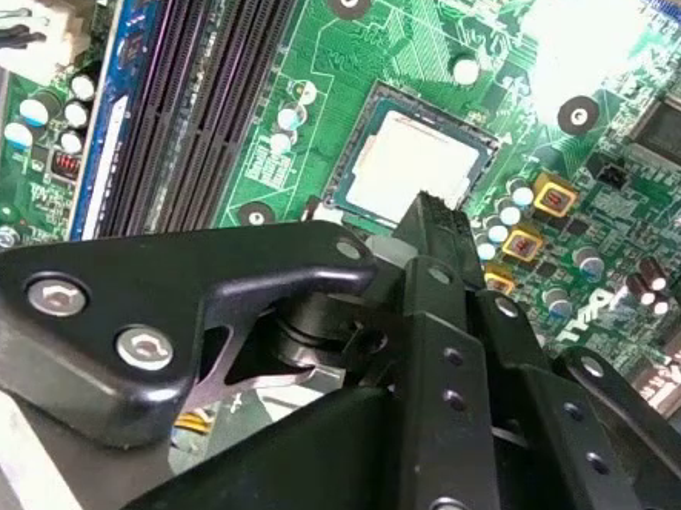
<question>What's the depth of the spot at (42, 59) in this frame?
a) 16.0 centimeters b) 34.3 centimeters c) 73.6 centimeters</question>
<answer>a</answer>
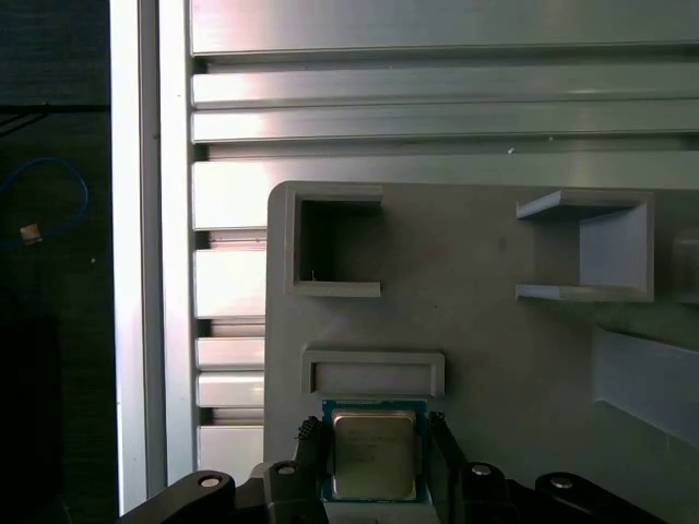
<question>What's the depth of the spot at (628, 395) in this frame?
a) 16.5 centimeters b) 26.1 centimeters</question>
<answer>a</answer>
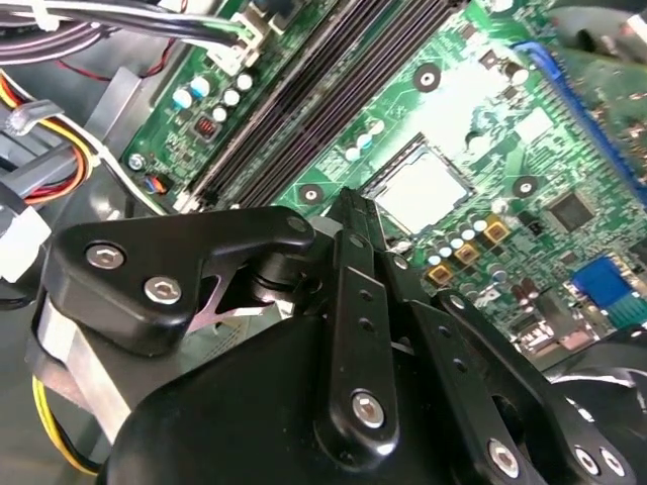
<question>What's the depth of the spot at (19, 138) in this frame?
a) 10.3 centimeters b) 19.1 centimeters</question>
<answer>b</answer>
